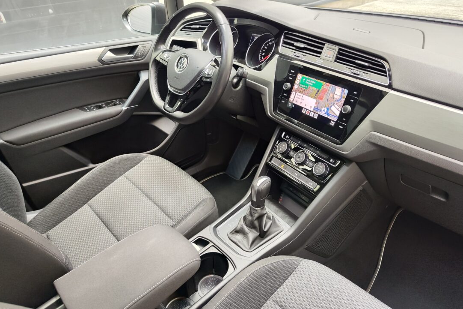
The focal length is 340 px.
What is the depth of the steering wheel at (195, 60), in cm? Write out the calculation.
Edges: (205, 2), (175, 122)
Physical size ≈ 38.6 cm
Size in pixels = √((205 - 175)² + (122 - 2)²) = 124 px
Distance = focal length · physical size / size in pixels = 340 · 38.6 / 124 = 105.8 cm
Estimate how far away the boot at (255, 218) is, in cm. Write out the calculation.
Edges: (269, 177), (236, 245)
Physical size ≈ 21.3 cm
Size in pixels = √((269 - 236)² + (245 - 177)²) = 76 px
Distance = focal length · physical size / size in pixels = 340 · 21.3 / 76 = 95.3 cm
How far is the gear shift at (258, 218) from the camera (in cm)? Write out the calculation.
Edges: (269, 177), (237, 245)
Physical size ≈ 21.2 cm
Size in pixels = √((269 - 237)² + (245 - 177)²) = 75 px
Distance = focal length · physical size / size in pixels = 340 · 21.2 / 75 = 96.1 cm
